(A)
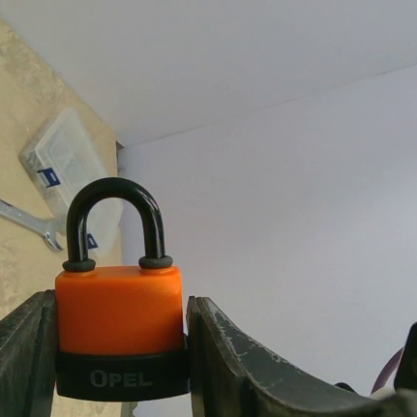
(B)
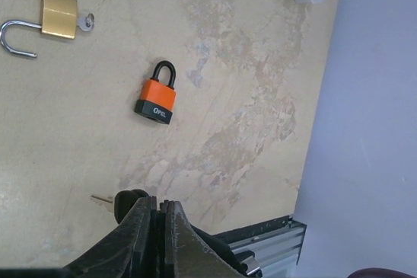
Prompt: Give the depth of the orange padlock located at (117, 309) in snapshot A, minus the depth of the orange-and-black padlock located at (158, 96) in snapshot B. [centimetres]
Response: -25.8 cm.

